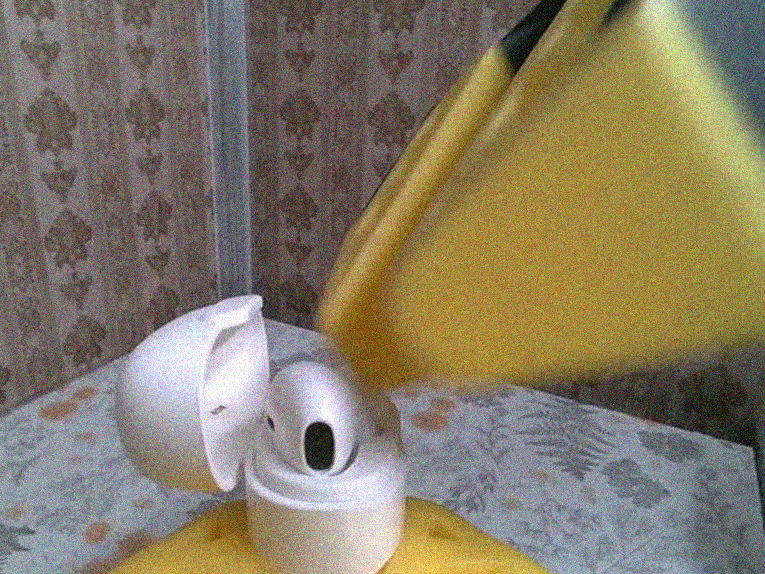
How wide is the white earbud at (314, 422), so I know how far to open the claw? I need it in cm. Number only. 1.1
